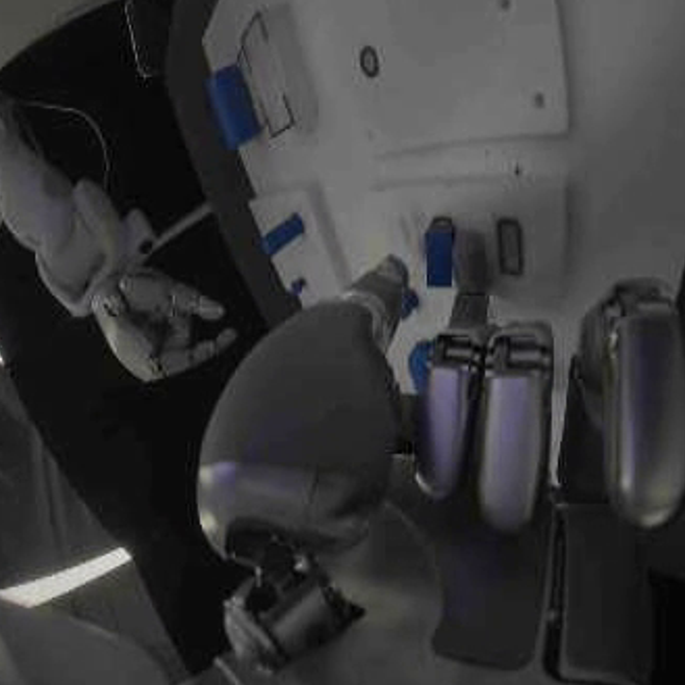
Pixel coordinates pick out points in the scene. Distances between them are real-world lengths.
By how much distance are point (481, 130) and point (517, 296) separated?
66 millimetres

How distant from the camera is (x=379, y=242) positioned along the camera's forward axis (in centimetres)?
17.6

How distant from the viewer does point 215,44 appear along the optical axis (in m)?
0.219

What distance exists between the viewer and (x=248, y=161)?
280 mm

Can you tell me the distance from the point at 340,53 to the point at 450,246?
0.334 ft

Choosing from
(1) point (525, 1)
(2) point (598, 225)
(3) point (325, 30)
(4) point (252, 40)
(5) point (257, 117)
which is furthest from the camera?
(5) point (257, 117)

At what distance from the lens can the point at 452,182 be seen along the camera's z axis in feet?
0.382

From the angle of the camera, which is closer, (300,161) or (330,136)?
(330,136)

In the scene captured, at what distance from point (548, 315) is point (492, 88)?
0.092 metres

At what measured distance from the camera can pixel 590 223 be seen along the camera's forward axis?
0.263 ft

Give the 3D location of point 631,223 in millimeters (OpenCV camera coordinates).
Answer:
(107, -33, 66)

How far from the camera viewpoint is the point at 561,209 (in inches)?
3.18

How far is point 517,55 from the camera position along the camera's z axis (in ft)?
0.208

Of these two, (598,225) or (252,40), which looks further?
(252,40)

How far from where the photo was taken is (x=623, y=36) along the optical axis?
0.121 feet

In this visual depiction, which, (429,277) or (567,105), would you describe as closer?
(567,105)

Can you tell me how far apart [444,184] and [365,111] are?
54 millimetres

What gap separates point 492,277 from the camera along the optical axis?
0.408 feet

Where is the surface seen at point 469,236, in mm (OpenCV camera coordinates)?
(59, -40, 122)

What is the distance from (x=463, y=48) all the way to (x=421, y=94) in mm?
26

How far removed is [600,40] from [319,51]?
150 millimetres

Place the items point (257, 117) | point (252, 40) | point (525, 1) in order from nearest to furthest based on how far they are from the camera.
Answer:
point (525, 1) → point (252, 40) → point (257, 117)

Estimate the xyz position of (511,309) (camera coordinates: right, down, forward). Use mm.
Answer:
(87, -12, 132)
